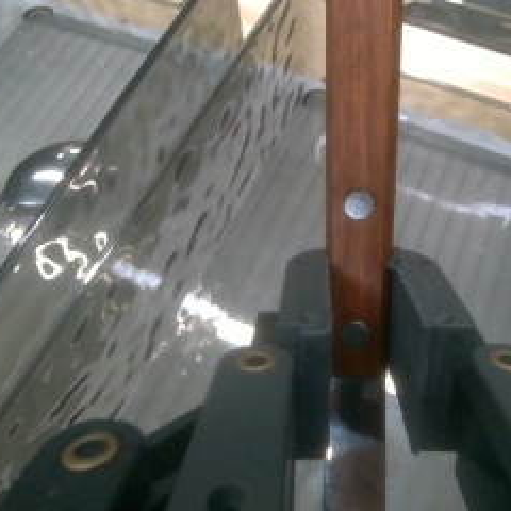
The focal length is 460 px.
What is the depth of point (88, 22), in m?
0.286
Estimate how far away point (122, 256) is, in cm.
14.8
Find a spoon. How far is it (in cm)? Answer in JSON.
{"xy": [33, 179], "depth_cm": 23.5}
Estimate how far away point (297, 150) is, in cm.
25.2
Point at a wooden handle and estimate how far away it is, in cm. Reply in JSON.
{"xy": [358, 239], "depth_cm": 8.2}
